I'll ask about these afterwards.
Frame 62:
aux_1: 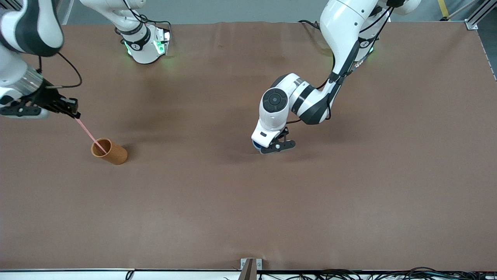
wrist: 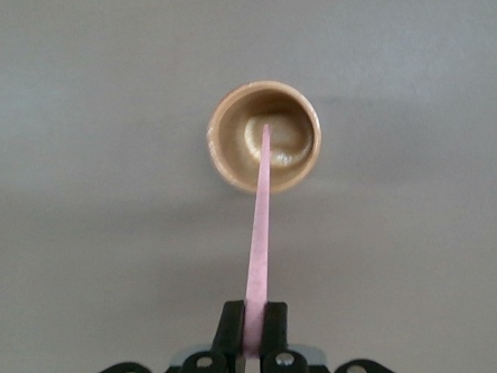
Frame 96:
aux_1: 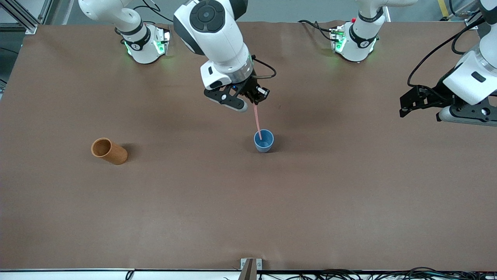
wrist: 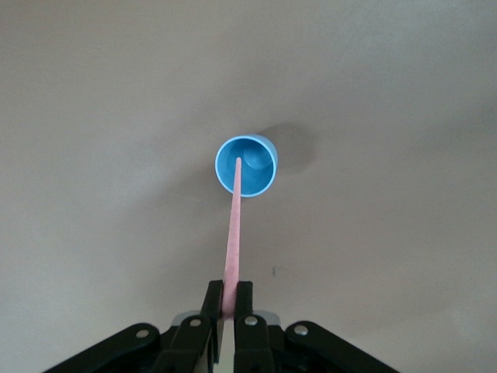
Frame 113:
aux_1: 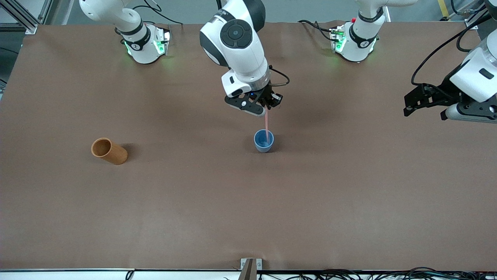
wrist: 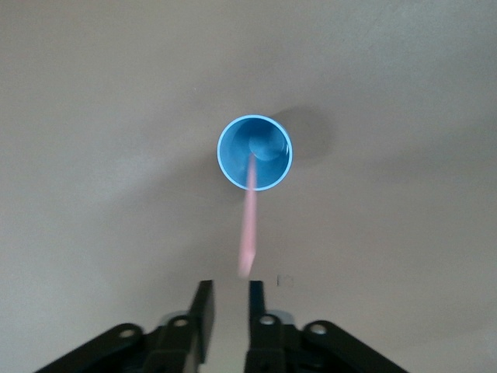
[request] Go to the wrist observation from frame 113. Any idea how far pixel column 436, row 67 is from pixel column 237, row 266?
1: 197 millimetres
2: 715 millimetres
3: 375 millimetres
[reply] 3: 375 millimetres
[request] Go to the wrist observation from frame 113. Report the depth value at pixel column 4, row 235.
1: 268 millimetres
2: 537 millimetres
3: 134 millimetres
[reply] 2: 537 millimetres
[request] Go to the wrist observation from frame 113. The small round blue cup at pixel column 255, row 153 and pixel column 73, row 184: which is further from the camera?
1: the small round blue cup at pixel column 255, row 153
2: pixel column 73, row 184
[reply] 2: pixel column 73, row 184
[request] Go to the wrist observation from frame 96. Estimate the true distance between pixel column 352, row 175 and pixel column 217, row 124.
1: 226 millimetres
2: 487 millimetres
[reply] 1: 226 millimetres
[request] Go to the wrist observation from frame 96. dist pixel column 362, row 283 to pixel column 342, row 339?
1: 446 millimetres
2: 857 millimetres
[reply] 1: 446 millimetres
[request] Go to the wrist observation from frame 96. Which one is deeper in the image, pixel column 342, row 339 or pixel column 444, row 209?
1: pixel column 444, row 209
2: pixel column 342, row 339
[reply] 1: pixel column 444, row 209
